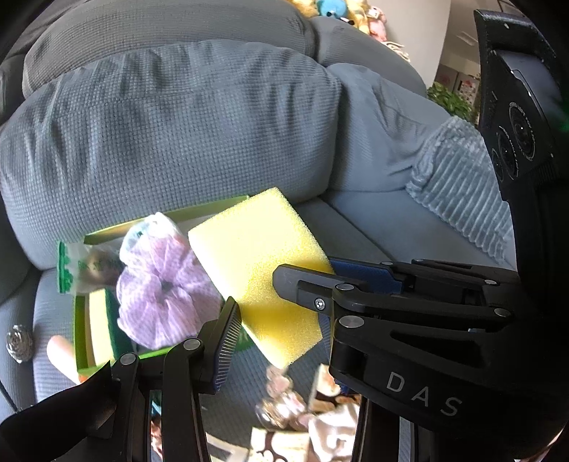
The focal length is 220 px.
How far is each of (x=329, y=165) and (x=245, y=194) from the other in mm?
222

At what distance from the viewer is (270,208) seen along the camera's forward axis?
0.428 ft

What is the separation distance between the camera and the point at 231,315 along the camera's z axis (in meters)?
0.096

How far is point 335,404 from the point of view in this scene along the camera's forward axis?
168mm

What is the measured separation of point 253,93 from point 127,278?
12.05 inches

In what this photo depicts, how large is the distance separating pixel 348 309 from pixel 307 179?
0.377 meters

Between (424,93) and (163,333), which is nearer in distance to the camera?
(163,333)

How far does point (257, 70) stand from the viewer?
11.54 inches

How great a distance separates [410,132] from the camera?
56.2cm

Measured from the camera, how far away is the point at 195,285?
19.8 cm

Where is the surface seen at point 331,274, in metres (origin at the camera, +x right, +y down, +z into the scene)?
(0.020, 0.019, 0.094)

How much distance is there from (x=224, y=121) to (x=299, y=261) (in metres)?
0.262

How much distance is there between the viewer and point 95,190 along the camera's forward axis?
0.212m

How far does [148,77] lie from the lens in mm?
221

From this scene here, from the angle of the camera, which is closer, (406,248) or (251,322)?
(251,322)

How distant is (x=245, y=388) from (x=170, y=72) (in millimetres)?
432

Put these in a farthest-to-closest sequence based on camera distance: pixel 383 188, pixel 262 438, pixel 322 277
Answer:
pixel 383 188, pixel 262 438, pixel 322 277

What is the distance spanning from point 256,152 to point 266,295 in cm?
26.8

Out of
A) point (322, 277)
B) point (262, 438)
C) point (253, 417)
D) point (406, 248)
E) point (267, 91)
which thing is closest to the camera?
point (322, 277)

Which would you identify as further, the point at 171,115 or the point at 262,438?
the point at 171,115

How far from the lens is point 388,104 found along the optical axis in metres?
0.458

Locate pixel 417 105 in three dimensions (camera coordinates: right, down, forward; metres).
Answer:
(0.443, -0.428, 0.570)

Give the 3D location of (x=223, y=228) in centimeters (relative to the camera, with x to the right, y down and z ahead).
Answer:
(-3.3, -0.1, 11.8)
